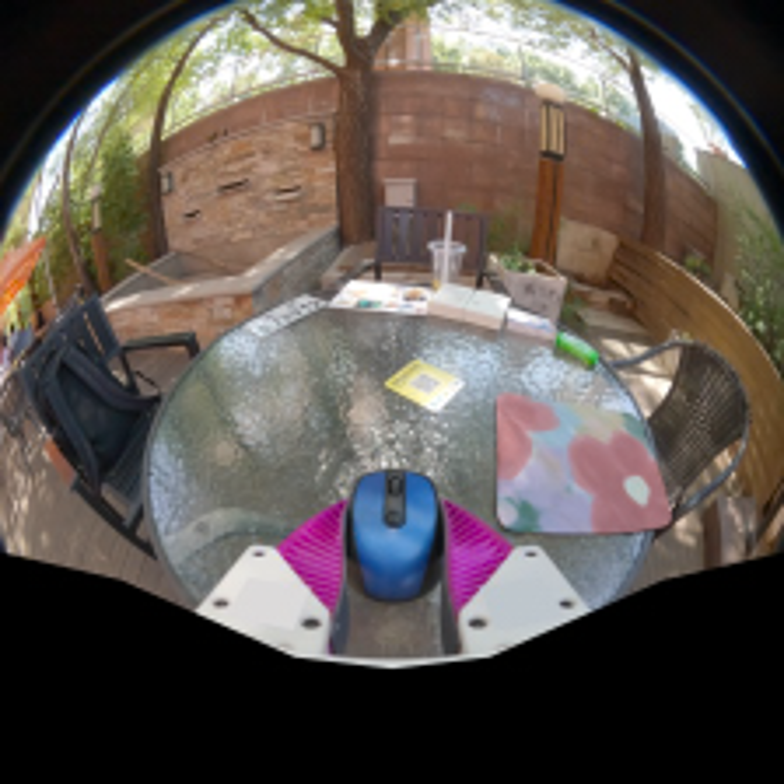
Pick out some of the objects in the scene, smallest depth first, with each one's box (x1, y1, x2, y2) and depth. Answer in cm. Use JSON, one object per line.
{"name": "floral mouse pad", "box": [497, 392, 668, 536], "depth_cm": 31.3}
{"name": "yellow sticky note", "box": [385, 360, 466, 413], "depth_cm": 43.4}
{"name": "green marker", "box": [556, 332, 598, 368], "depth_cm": 49.9}
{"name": "open book", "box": [427, 284, 511, 329], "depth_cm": 57.5}
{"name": "clear plastic cup", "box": [427, 242, 466, 290], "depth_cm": 63.4}
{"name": "black patio chair", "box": [340, 206, 486, 287], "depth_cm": 119.5}
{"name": "stone planter", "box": [497, 259, 567, 322], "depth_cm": 163.4}

